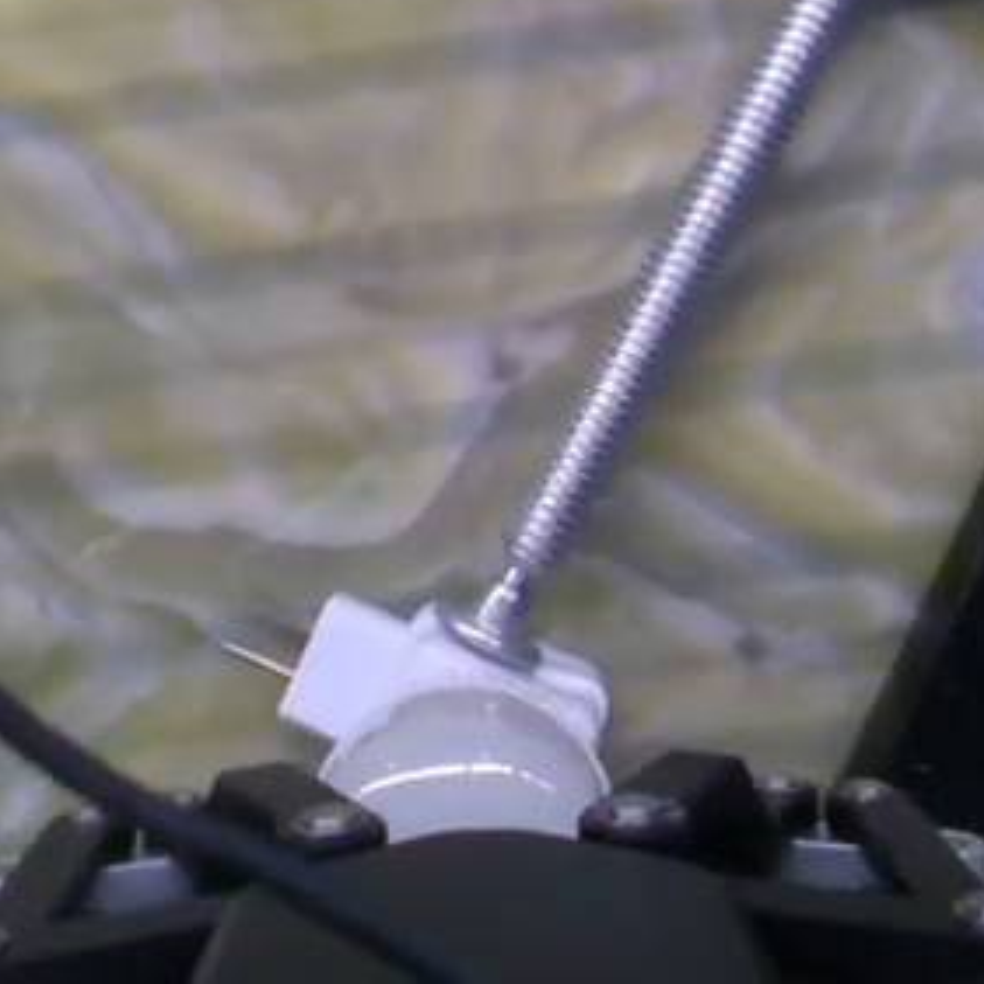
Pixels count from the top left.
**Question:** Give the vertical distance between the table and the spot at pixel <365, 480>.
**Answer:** Roughly 0.0 centimetres.

